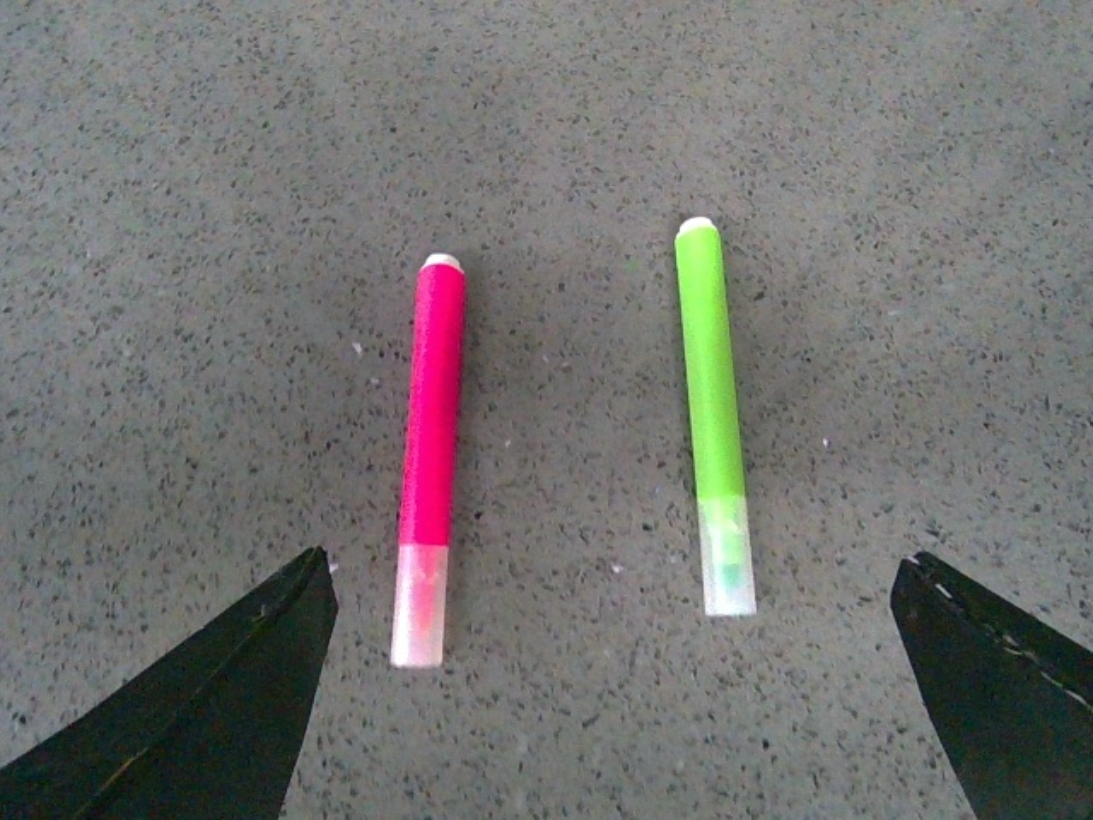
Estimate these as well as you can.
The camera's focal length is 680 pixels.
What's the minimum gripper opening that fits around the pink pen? About 1.5 cm
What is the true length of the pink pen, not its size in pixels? About 12.9 cm
